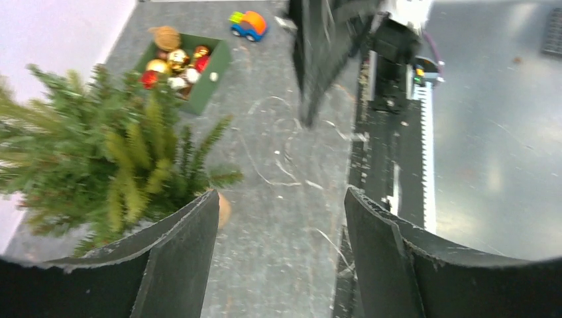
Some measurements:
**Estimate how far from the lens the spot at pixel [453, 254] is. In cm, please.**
7.0

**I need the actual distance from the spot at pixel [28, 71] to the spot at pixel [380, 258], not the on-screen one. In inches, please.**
33.1

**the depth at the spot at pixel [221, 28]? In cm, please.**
78.5

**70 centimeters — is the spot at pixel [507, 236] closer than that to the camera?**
yes

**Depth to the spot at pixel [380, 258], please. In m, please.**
0.097

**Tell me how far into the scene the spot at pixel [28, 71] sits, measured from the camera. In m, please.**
0.634

